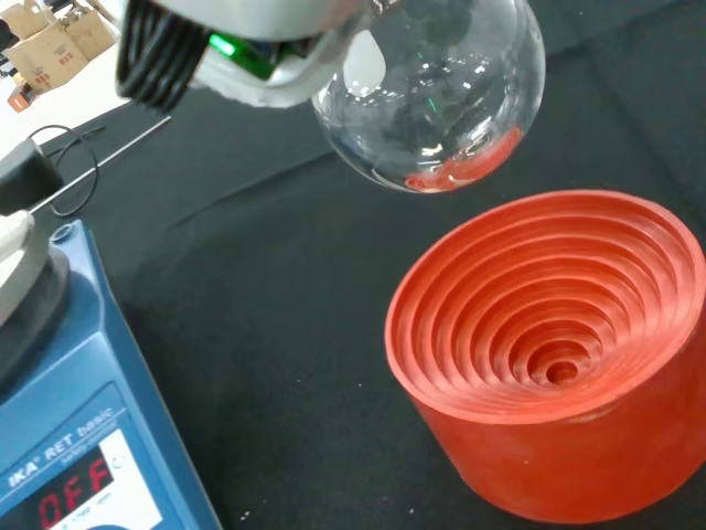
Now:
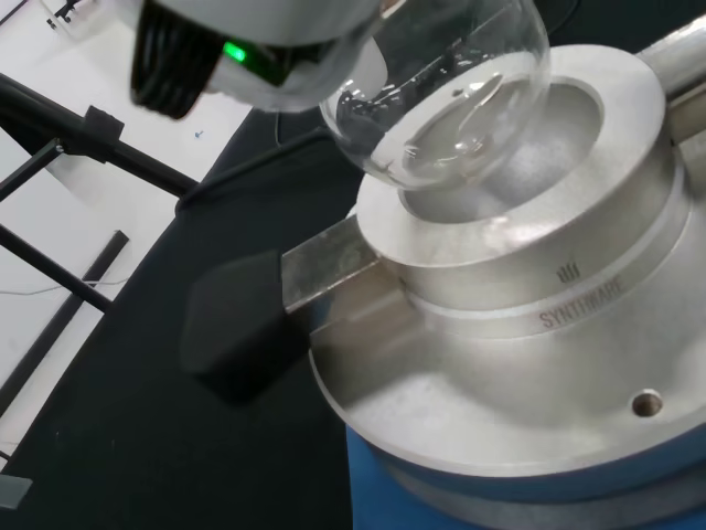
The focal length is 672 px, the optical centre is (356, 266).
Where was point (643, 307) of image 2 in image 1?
out of view
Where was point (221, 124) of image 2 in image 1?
out of view
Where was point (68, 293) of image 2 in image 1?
out of view
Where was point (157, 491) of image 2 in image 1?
out of view
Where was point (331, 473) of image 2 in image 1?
out of view
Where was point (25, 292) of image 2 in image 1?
out of view
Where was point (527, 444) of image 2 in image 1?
out of view
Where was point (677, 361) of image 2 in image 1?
out of view
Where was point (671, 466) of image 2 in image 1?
out of view
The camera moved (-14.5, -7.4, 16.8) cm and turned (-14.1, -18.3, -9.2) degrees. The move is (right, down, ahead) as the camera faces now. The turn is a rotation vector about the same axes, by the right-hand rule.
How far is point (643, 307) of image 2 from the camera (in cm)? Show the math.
Match in image 1: out of view, so can't triangulate
Estimated depth ≈ 14.6 cm
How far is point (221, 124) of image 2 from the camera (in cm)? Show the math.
Match in image 1: out of view, so can't triangulate
Estimated depth ≈ 274.8 cm
